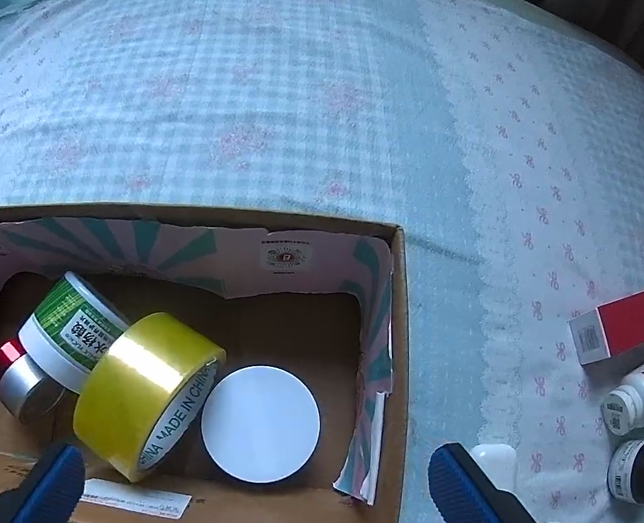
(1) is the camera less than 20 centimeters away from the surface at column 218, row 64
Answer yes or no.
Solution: no
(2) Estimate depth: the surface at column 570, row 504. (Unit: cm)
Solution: 23.9 centimeters
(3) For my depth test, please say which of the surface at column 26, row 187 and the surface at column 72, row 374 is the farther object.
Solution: the surface at column 26, row 187
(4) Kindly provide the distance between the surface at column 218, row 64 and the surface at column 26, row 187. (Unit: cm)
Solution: 22.2 centimeters
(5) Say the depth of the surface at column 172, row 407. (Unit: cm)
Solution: 18.8 centimeters
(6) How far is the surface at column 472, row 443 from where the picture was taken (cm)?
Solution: 25.7 centimeters
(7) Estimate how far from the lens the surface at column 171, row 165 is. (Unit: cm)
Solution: 31.9 centimeters
